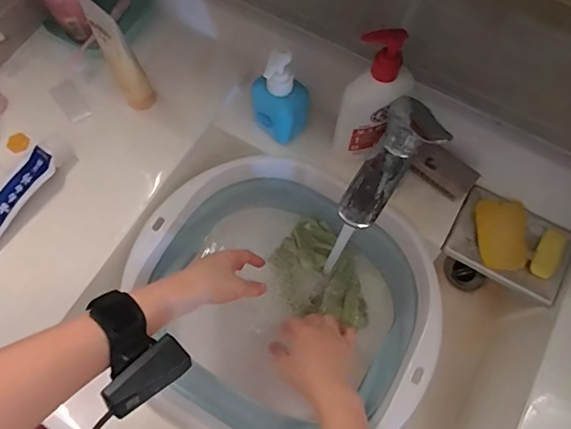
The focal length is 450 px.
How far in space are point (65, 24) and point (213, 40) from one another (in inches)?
7.72

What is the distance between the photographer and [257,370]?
20.90 inches

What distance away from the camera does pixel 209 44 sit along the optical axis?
24.31 inches

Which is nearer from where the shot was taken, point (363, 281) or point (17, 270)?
point (17, 270)

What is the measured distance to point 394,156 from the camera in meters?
0.489

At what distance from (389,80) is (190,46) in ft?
1.022

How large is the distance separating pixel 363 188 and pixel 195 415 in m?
0.304

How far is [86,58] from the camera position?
0.604 m

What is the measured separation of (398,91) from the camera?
0.464 metres

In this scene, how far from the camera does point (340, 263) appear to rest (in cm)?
58.7

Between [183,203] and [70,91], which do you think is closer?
[183,203]

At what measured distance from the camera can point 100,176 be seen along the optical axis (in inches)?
22.81

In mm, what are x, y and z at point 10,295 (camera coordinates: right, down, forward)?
(-321, 95, 526)

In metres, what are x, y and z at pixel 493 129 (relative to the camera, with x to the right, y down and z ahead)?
(0.257, -0.105, 0.555)

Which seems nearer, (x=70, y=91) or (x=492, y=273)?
(x=492, y=273)

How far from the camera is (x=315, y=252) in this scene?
593mm

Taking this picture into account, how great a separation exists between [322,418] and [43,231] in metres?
0.392

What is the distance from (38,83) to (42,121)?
59mm

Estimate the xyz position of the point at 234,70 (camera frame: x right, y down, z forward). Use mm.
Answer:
(-70, -196, 613)

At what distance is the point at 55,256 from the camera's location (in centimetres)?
54.7

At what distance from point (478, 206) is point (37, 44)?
0.633m
